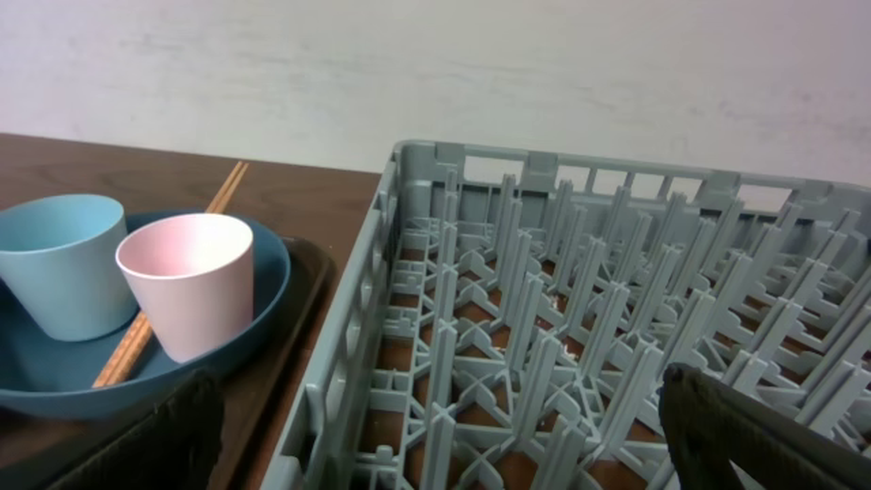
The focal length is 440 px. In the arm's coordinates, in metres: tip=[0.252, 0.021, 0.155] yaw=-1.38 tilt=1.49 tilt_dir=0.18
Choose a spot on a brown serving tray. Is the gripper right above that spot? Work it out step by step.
Brown serving tray: pixel (29, 433)
Spot straight below the gripper: below the image
Error right in the image ~ -0.222 m
Error up in the image ~ 0.099 m
Image right, in the arm's axes = (cos(yaw), sin(yaw)) = (cos(-1.38), sin(-1.38)) = (0.190, -0.982)
Image up, in the arm's axes = (-sin(yaw), cos(yaw)) = (0.982, 0.190)
Move = error right * image right + error up * image up = -0.222 * (0.190, -0.982) + 0.099 * (0.982, 0.190) = (0.055, 0.237) m
New position = tip + move = (0.252, 0.021) + (0.055, 0.237) = (0.307, 0.258) m
Length of the move = sqrt(0.055**2 + 0.237**2) = 0.243 m
Lined up (within 0.02 m)? 0.243 >= 0.02, so no
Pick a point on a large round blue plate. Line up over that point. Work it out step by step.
Large round blue plate: pixel (49, 368)
Spot straight below the gripper: below the image
Error right in the image ~ -0.242 m
Error up in the image ~ 0.143 m
Image right, in the arm's axes = (cos(yaw), sin(yaw)) = (cos(-1.38), sin(-1.38)) = (0.190, -0.982)
Image up, in the arm's axes = (-sin(yaw), cos(yaw)) = (0.982, 0.190)
Move = error right * image right + error up * image up = -0.242 * (0.190, -0.982) + 0.143 * (0.982, 0.190) = (0.094, 0.265) m
New position = tip + move = (0.252, 0.021) + (0.094, 0.265) = (0.346, 0.286) m
Length of the move = sqrt(0.094**2 + 0.265**2) = 0.281 m
Lined up before the move (within 0.02 m)? 0.281 >= 0.02, so no
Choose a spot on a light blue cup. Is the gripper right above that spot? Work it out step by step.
Light blue cup: pixel (61, 230)
Spot straight below the gripper: below the image
Error right in the image ~ -0.253 m
Error up in the image ~ 0.202 m
Image right, in the arm's axes = (cos(yaw), sin(yaw)) = (cos(-1.38), sin(-1.38)) = (0.190, -0.982)
Image up, in the arm's axes = (-sin(yaw), cos(yaw)) = (0.982, 0.190)
Move = error right * image right + error up * image up = -0.253 * (0.190, -0.982) + 0.202 * (0.982, 0.190) = (0.150, 0.287) m
New position = tip + move = (0.252, 0.021) + (0.150, 0.287) = (0.402, 0.308) m
Length of the move = sqrt(0.150**2 + 0.287**2) = 0.324 m
Lined up (within 0.02 m)? 0.324 >= 0.02, so no
